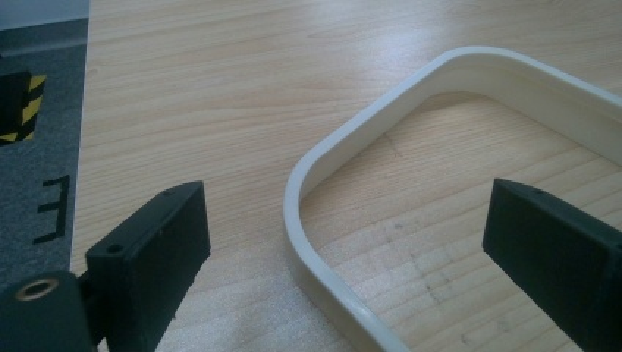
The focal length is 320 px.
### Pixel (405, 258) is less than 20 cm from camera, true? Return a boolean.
True

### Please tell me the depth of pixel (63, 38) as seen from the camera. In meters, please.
About 1.217 m.

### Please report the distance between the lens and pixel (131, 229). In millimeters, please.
Estimated at 66 mm.

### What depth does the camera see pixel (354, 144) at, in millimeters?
Roughly 167 mm from the viewpoint.

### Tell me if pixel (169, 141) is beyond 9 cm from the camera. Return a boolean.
True

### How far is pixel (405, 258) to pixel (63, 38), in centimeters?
Just about 157.0 cm.

